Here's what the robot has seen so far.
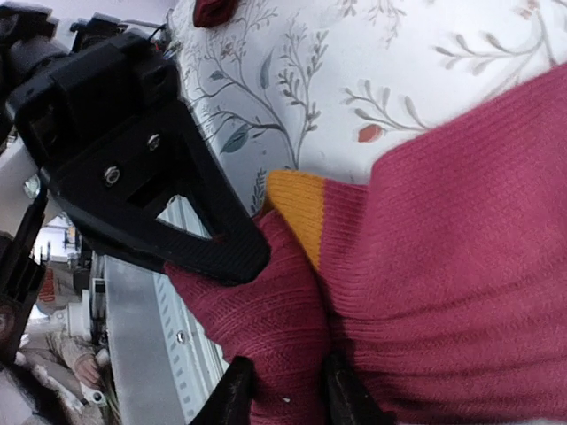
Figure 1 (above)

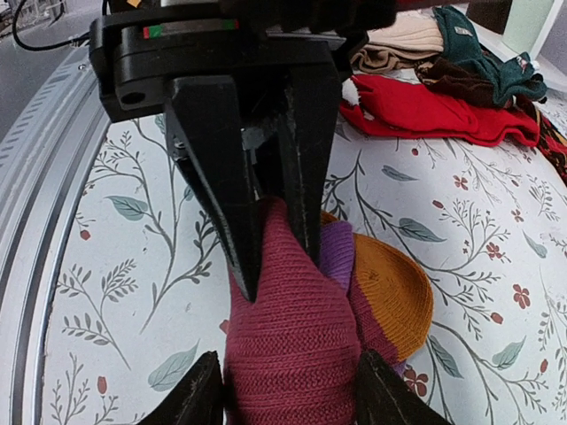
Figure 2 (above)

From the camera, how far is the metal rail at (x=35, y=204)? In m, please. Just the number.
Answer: 0.161
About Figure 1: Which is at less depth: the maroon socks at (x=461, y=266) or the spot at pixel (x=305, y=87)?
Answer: maroon socks at (x=461, y=266)
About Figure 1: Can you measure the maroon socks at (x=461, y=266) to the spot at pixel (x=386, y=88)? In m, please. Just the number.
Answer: 0.066
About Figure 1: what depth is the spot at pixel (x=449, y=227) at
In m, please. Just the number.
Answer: 0.069
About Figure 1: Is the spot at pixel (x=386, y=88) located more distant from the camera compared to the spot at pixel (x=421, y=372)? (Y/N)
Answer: Y
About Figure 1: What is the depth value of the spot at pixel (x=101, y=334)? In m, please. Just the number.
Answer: 0.702
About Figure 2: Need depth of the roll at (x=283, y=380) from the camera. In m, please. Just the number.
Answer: 0.078
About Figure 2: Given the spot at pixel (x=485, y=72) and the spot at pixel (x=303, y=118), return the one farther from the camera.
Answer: spot at pixel (x=485, y=72)
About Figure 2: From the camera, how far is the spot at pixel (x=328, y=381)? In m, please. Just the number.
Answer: 0.079
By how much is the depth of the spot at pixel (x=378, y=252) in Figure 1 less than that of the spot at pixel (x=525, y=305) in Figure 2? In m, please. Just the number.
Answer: 0.059
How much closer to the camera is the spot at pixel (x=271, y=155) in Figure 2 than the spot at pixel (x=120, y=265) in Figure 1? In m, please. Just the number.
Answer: 0.299
